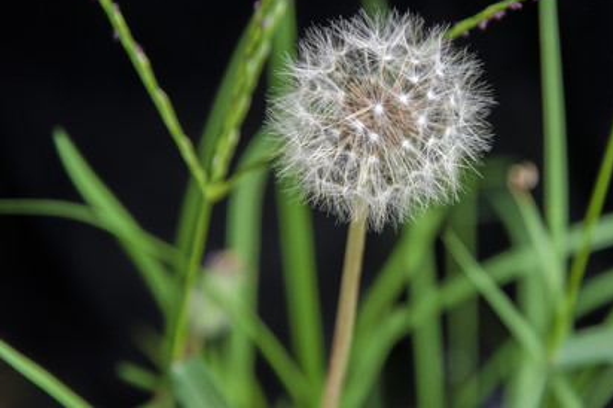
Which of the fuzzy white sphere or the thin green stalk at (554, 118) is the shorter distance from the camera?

the fuzzy white sphere

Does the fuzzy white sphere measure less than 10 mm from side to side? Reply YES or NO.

NO

